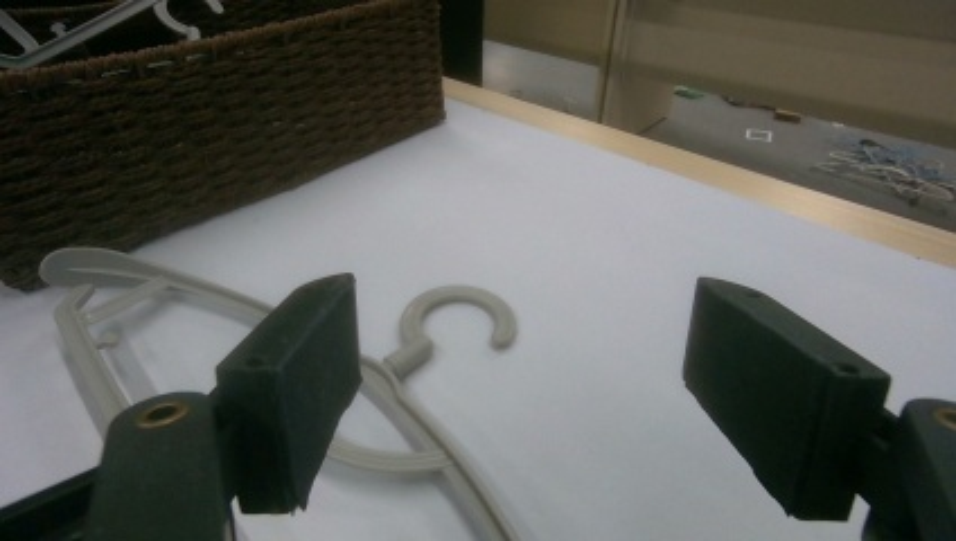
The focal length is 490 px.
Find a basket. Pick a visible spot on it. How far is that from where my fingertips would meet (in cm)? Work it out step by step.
Where the fingertips would meet: pixel (515, 299), depth ≈ 11.2 cm
Basket: pixel (161, 134), depth ≈ 32.4 cm
Forward = object depth - fingertip depth = 32.4 - 11.2 = 21.2 cm
Right of the fingertips ≈ -21.9 cm
Down from the fingertips ≈ -9.7 cm
Total distance = √(forward² + right² + down²) = √(21.2² + (-21.9)² + (-9.7)²) = 32.0 cm
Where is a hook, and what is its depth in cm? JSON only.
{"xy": [413, 355], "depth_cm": 25.4}
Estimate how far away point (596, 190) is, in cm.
40.0
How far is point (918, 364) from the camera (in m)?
0.256
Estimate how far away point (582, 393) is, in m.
0.244
